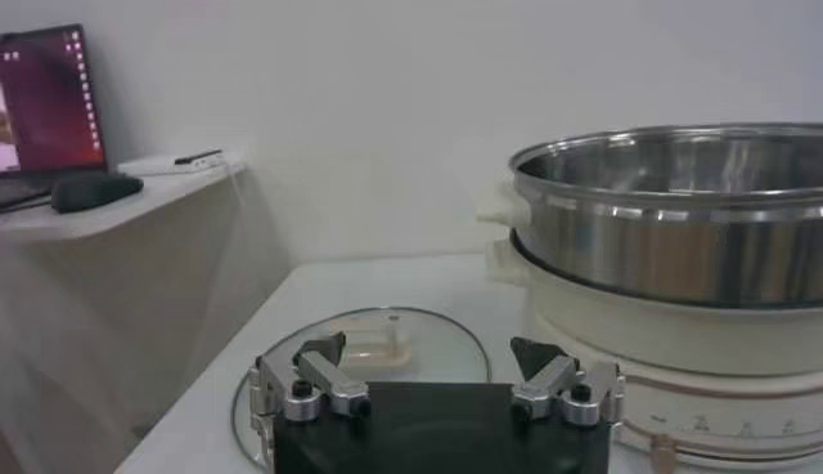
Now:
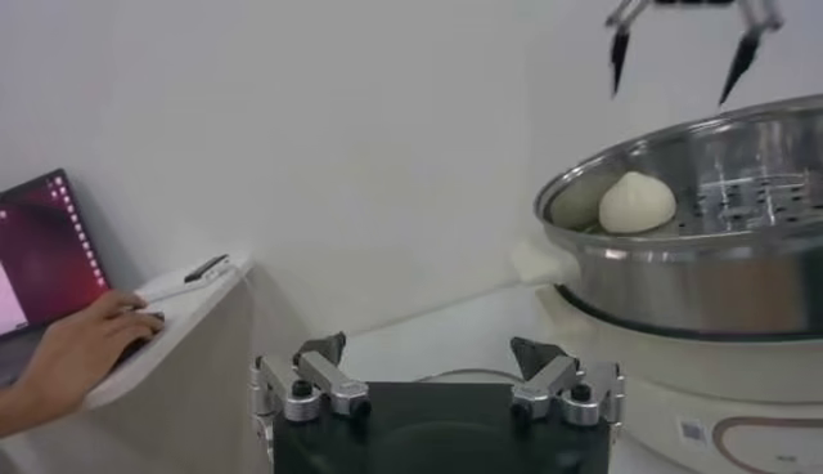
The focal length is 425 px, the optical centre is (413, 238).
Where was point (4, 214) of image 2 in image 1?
[16, 55]
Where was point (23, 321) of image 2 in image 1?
[15, 165]
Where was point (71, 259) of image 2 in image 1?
[71, 117]
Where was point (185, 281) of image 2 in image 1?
[175, 163]
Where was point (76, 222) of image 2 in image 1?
[84, 81]
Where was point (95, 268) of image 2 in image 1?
[94, 131]
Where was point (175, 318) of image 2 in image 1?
[152, 189]
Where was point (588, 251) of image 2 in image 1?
[549, 202]
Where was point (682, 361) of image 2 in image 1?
[602, 317]
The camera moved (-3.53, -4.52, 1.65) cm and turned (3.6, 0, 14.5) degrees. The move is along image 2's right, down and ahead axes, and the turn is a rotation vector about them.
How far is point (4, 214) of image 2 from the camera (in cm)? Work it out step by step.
In image 1: (16, 55)
Lens distortion: small
With the camera's turn undone = (16, 55) rotated by (-3.6, 0, -14.5) degrees = (-6, 188)
Shift in y = 188 - 214 = -26 px
Pixels from centre = 188 - 238 = -50 px
Depth = (focal length * move down - pixels from centre * move ahead) / shift = (425 * (-4.52) - (-50) * 1.65) / (-26) = (-1921 - (-82.5)) / (-26) = -1838.5 / (-26) = 70.7 cm
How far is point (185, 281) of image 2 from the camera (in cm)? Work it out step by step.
In image 1: (175, 163)
Lens distortion: small
With the camera's turn undone = (175, 163) rotated by (-3.6, 0, -14.5) degrees = (168, 251)
Shift in y = 251 - 281 = -30 px
Pixels from centre = 251 - 238 = 13 px
Depth = (focal length * move down - pixels from centre * move ahead) / shift = (425 * (-4.52) - 13 * 1.65) / (-30) = (-1921 - 21.45) / (-30) = -1942.45 / (-30) = 64.7 cm
